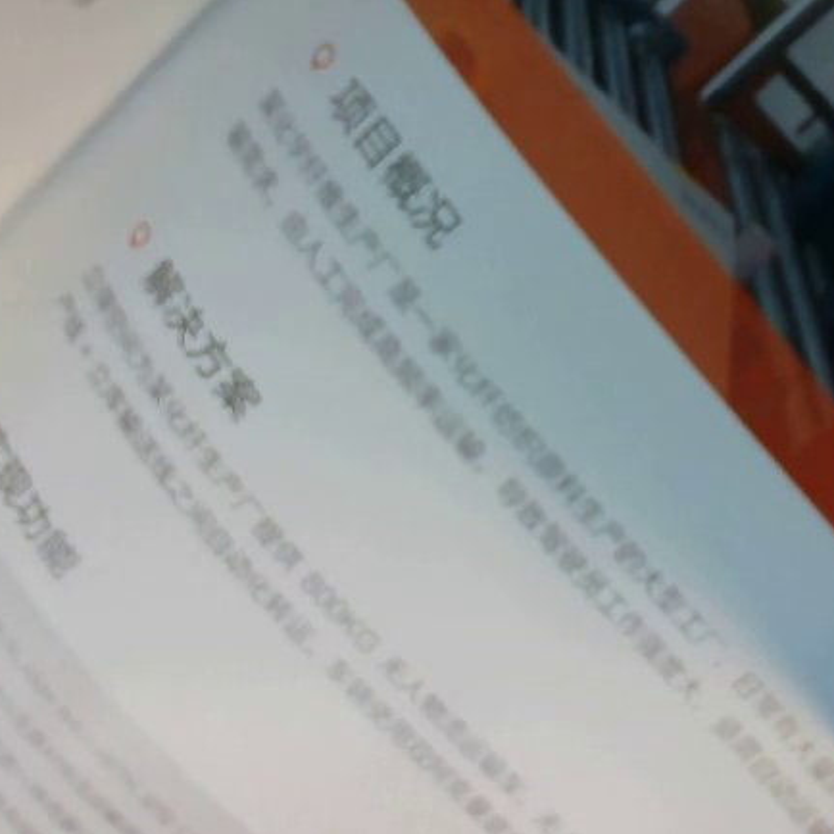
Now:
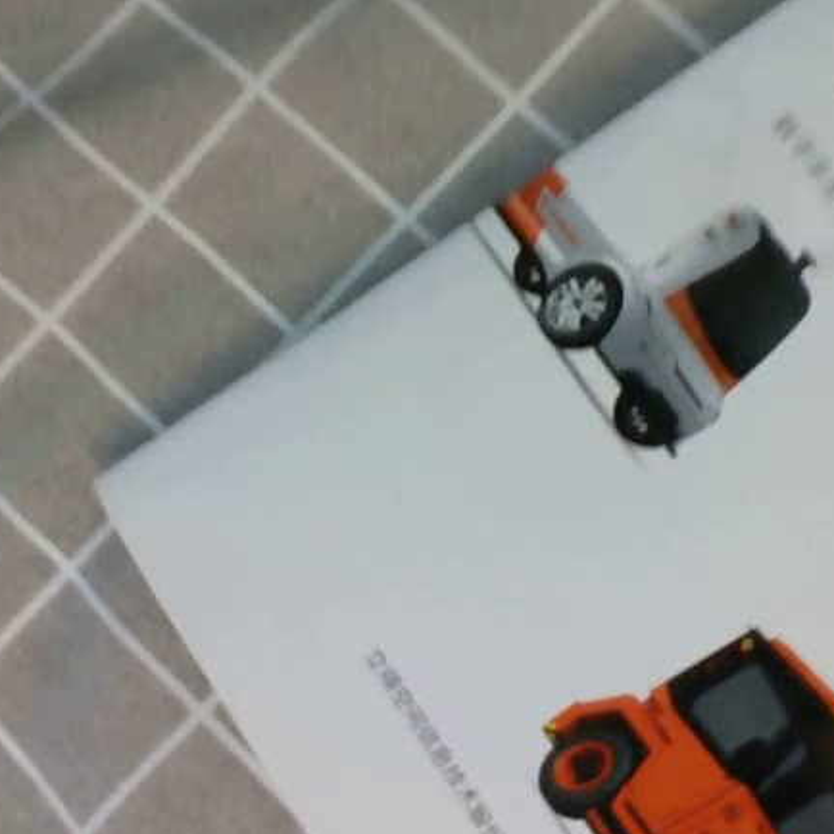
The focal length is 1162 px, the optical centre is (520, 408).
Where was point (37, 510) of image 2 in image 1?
out of view
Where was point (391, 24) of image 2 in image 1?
out of view
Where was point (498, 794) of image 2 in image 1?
out of view
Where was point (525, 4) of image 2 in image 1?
out of view
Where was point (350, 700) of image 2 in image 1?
out of view
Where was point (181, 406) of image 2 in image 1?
out of view
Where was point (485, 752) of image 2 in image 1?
out of view
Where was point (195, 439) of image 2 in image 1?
out of view
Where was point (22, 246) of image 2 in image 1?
out of view
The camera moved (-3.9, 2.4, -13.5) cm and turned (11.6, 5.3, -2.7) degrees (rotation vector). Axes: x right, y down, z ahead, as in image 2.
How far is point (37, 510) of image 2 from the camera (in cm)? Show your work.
In image 1: out of view, so can't triangulate
Estimated depth ≈ 28.0 cm
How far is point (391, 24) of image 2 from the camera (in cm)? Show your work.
In image 1: out of view, so can't triangulate
Estimated depth ≈ 28.2 cm
